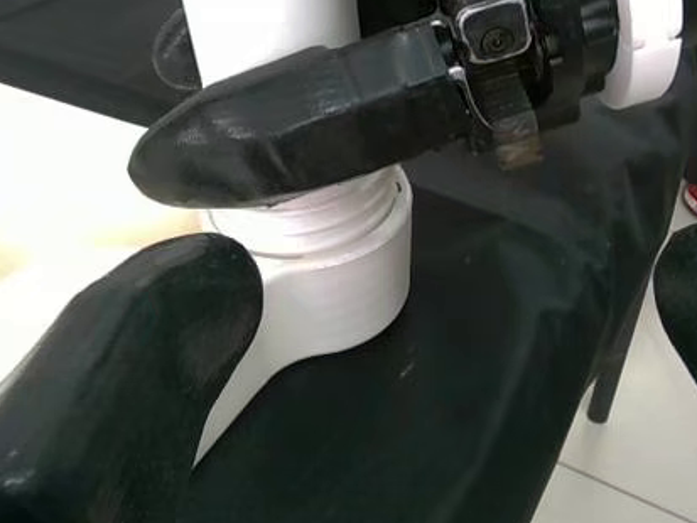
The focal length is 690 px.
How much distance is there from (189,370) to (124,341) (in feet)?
0.039

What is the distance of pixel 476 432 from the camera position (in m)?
0.177

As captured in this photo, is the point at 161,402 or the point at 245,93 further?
the point at 245,93

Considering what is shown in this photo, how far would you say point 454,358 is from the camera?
0.648 ft

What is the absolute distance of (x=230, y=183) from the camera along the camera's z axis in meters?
0.125

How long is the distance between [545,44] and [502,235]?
0.392 ft

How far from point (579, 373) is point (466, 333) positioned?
34 mm

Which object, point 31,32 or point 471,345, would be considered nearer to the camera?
point 471,345

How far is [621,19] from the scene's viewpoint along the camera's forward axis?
0.381ft

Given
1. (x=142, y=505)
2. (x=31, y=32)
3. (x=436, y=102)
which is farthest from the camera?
(x=31, y=32)

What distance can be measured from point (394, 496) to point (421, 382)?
3.4 centimetres

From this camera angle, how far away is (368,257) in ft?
0.604

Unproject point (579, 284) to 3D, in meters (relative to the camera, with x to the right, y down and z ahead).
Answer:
(0.073, 0.007, 0.214)

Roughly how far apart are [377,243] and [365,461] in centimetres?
5.5

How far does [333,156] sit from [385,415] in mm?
88

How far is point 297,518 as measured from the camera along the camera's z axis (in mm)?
166

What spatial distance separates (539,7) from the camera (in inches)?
4.55

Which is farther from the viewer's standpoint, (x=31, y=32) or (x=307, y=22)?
(x=31, y=32)

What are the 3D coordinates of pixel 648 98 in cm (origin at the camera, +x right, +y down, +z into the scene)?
(5.7, -3.1, 12.5)

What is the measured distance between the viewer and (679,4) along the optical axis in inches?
4.50

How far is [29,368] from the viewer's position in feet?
0.217

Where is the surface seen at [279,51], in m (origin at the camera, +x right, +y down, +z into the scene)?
(-0.014, -0.041, 0.134)

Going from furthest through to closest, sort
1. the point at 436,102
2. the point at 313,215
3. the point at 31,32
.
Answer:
1. the point at 31,32
2. the point at 313,215
3. the point at 436,102
